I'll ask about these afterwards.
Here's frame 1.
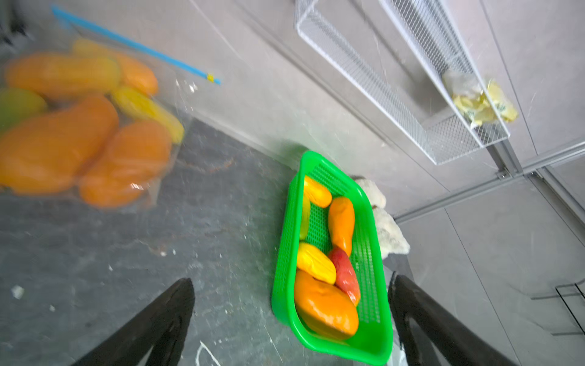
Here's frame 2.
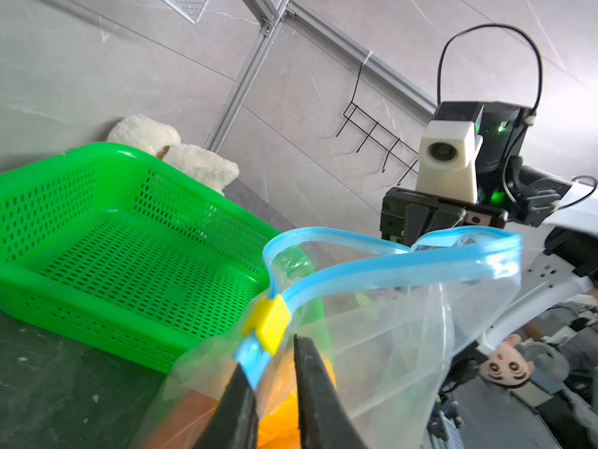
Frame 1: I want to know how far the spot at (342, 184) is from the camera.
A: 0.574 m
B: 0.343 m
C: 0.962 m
A

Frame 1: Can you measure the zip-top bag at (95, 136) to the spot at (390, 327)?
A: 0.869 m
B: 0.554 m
B

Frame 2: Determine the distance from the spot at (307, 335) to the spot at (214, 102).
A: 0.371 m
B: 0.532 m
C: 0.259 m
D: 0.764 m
D

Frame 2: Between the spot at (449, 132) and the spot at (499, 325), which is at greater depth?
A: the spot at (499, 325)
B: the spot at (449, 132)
A

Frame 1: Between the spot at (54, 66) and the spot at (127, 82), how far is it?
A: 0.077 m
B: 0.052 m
A

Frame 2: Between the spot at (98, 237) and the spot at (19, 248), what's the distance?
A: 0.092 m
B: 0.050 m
A

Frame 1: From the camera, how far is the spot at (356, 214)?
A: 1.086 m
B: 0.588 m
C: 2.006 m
B

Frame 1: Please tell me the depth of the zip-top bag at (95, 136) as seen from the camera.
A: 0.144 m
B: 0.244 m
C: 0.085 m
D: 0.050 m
B

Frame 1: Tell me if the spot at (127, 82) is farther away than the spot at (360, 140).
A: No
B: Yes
A

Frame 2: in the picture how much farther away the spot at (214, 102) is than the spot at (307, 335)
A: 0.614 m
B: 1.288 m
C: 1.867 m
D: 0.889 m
A

